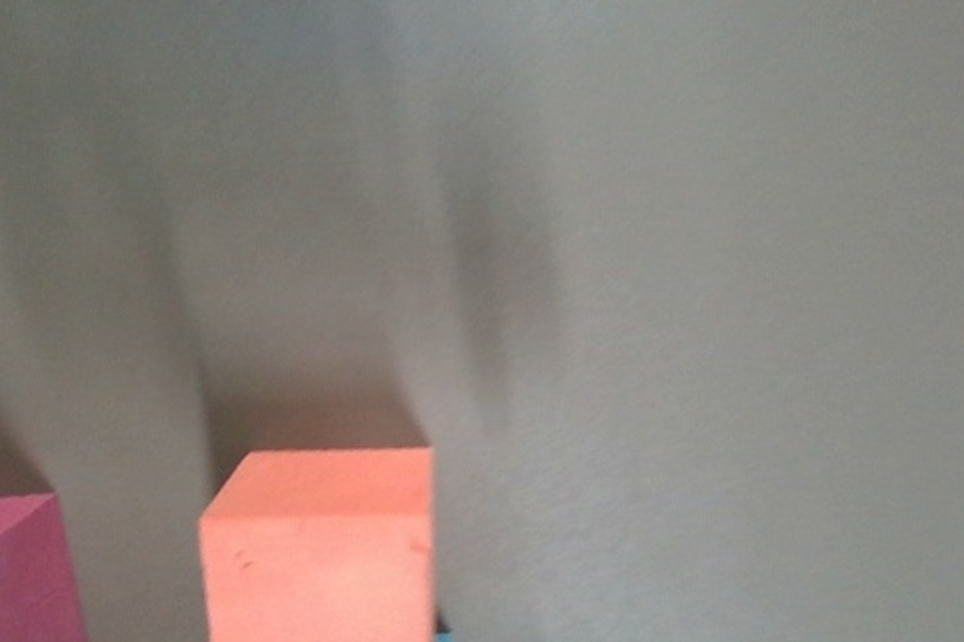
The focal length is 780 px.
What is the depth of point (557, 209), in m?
0.234
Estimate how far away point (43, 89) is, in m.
0.221
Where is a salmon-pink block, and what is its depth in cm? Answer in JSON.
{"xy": [313, 535], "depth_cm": 18.7}
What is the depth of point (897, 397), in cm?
25.2
